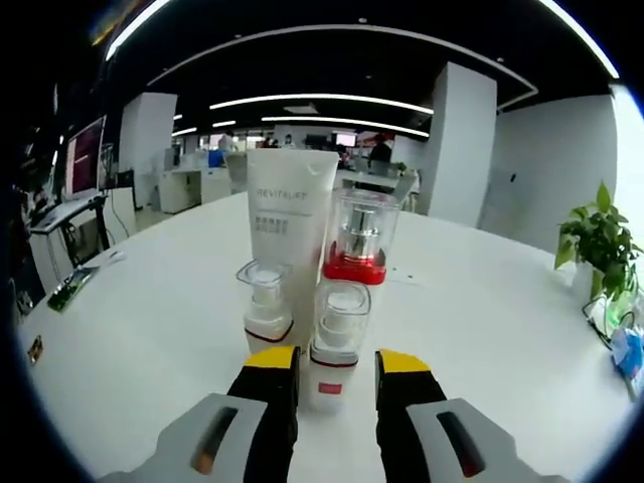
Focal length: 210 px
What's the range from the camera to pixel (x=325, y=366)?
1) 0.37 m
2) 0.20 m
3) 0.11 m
3)
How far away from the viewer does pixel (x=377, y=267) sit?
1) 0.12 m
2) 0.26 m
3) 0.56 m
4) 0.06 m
1)
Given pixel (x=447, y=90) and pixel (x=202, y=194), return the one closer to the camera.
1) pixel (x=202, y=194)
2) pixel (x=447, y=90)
2)
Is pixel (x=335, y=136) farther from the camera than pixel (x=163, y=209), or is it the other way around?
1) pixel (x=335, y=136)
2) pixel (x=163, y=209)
1)
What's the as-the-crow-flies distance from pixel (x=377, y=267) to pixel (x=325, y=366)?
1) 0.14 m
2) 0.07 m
2)
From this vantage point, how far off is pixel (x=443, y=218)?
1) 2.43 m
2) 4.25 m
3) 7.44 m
1)
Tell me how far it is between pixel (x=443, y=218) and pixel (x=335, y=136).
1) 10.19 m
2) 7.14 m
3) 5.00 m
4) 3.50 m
4)
